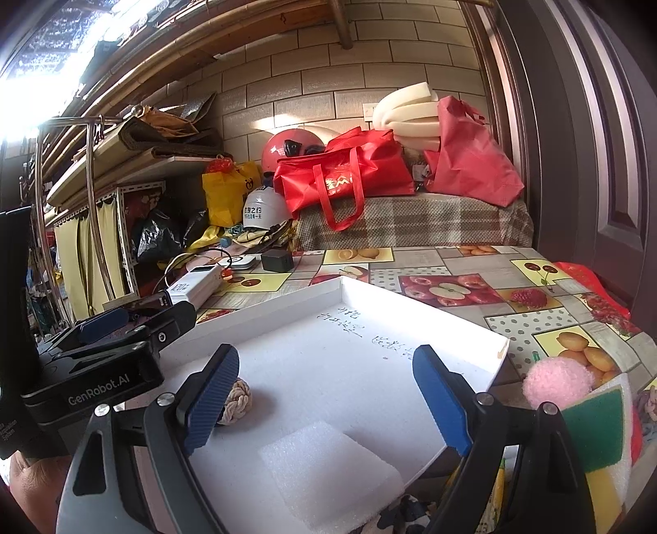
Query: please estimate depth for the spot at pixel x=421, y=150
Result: 28.8 inches
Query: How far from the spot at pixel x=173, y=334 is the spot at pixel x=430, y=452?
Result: 7.3 inches
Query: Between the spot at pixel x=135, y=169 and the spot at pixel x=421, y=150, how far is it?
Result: 39.3 inches
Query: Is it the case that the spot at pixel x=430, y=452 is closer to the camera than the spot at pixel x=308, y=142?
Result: yes
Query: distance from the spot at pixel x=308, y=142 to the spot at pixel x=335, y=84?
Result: 14.7 inches
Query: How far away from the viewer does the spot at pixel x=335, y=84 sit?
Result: 33.3 inches
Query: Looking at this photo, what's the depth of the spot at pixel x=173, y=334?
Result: 4.8 inches
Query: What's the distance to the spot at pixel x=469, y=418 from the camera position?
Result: 2.5 inches
